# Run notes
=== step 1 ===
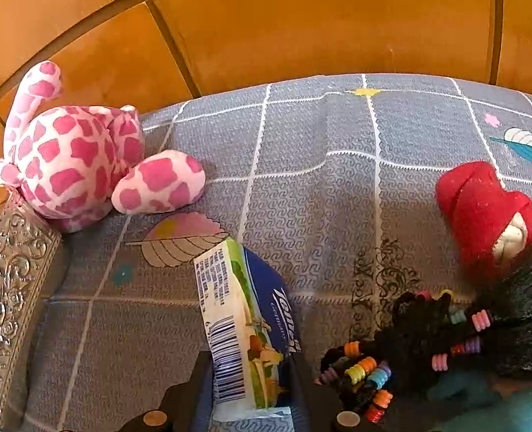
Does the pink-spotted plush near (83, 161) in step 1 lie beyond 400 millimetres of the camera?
No.
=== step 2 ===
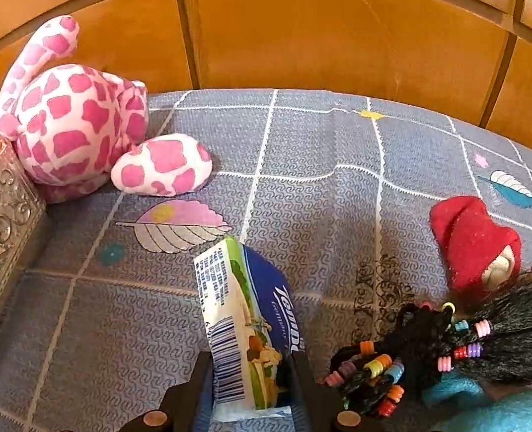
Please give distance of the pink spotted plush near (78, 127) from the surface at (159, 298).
121 millimetres.
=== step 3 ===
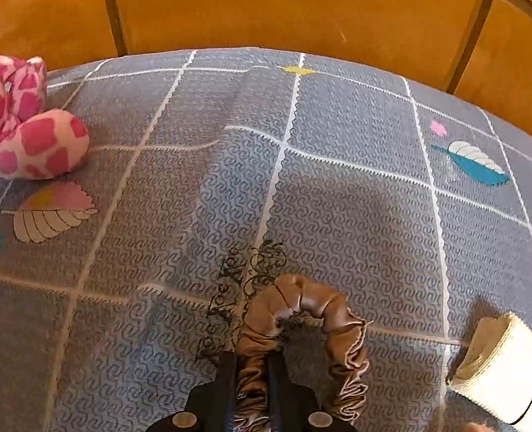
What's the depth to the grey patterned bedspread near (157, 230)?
155 millimetres.
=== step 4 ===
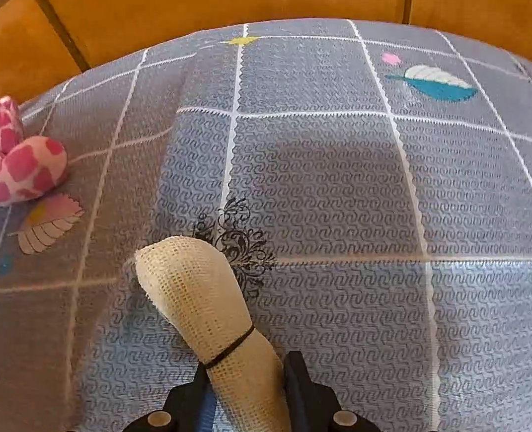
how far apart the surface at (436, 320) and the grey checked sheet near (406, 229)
49 millimetres.
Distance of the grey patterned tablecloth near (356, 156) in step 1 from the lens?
223 millimetres.
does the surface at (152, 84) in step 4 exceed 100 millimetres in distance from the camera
Yes.
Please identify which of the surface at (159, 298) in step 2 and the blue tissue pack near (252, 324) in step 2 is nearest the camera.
The blue tissue pack near (252, 324) in step 2.
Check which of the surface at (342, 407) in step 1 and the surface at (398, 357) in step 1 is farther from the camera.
The surface at (398, 357) in step 1.
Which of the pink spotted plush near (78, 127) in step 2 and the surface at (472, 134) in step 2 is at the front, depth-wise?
The pink spotted plush near (78, 127) in step 2.
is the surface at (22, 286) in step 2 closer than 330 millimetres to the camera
Yes.
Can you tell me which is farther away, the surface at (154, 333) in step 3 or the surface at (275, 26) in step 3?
The surface at (275, 26) in step 3.
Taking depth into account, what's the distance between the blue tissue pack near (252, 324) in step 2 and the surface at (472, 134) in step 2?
357 millimetres.
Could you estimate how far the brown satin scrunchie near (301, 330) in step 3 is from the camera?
128 millimetres.
